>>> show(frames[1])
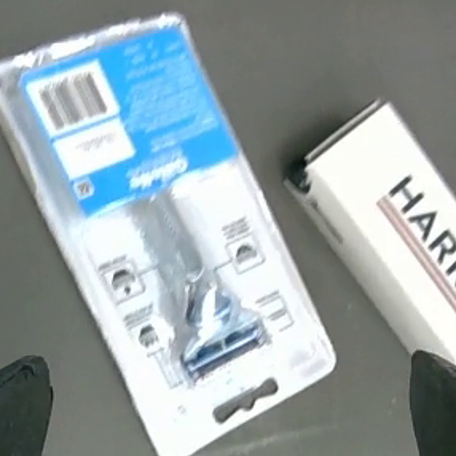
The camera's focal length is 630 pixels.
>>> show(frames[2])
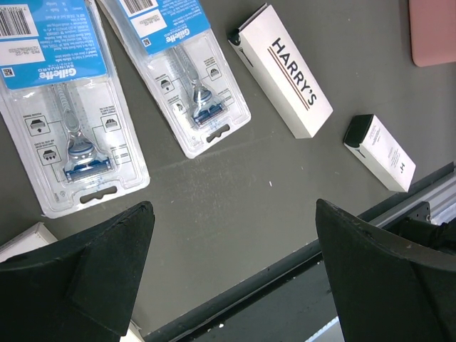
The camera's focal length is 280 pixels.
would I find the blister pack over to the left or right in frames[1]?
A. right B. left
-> B. left
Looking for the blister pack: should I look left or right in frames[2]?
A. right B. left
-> B. left
